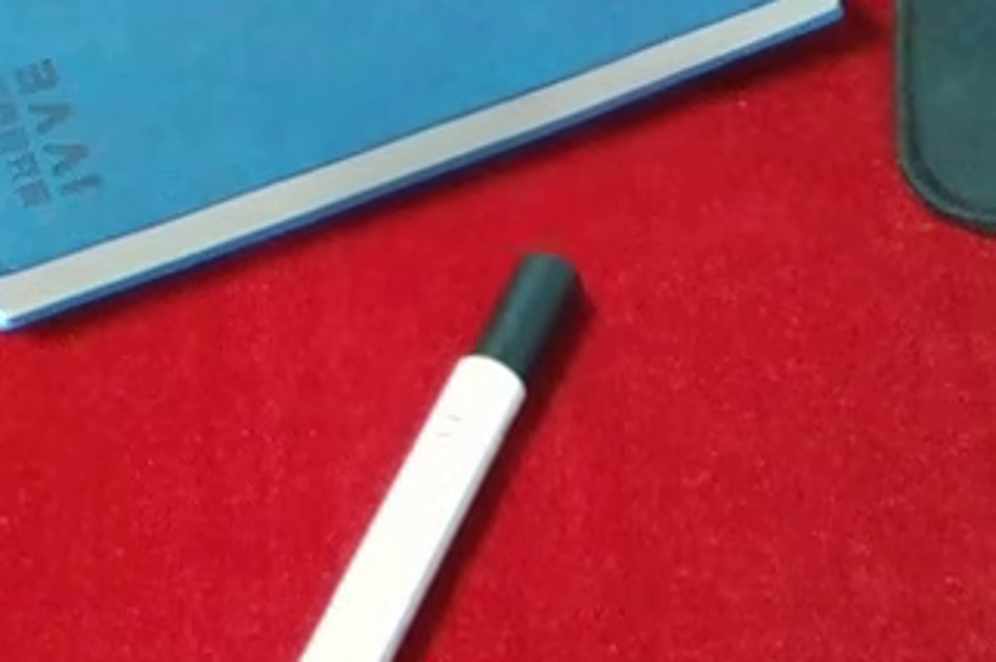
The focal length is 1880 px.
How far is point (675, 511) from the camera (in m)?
0.405
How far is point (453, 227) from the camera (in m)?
0.449
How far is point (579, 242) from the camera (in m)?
0.445
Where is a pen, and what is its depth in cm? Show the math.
Pixel: (409, 558)
Endpoints: (363, 537), (438, 575)
Apparent size = √((438 - 363)² + (575 - 537)²) = 84 px
True size ≈ 1.7 cm
Distance = focal length · true size / apparent size = 1880 · 1.7 / 84 = 38.0 cm
